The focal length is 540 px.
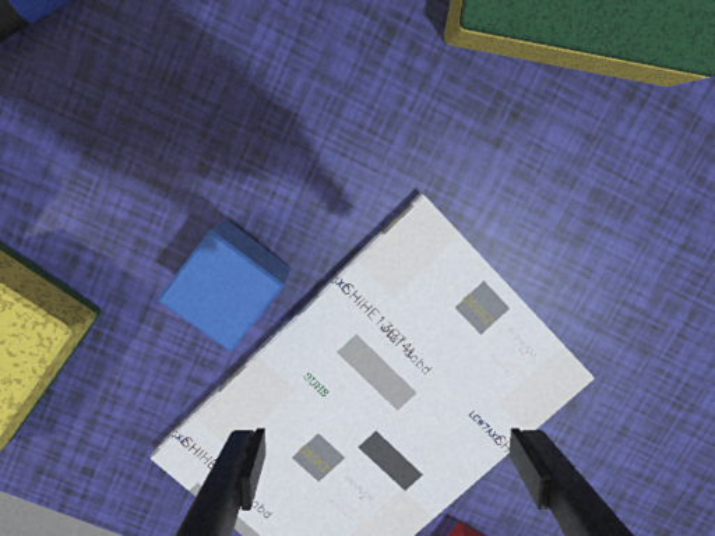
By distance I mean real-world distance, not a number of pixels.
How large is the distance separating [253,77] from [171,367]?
150 mm

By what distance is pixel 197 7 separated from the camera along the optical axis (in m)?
0.24

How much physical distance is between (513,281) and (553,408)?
70 mm

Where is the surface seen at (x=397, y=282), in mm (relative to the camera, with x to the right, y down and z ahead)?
(19, 7, 264)

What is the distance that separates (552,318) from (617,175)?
0.08 m

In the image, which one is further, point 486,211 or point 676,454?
point 676,454

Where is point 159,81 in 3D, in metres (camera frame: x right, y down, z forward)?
(-0.091, -0.086, 0.250)

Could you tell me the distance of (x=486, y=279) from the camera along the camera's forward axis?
26.6 centimetres

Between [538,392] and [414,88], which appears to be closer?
[414,88]

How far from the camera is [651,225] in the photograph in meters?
0.28

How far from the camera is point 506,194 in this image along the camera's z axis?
26.8 cm

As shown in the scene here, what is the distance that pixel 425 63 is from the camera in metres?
0.25

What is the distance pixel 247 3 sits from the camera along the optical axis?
0.24m

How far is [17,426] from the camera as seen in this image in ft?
0.88

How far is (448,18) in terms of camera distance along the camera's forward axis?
9.61 inches

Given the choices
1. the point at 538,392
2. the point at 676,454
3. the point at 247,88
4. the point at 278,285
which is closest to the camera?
the point at 278,285

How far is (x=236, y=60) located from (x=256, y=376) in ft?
0.50
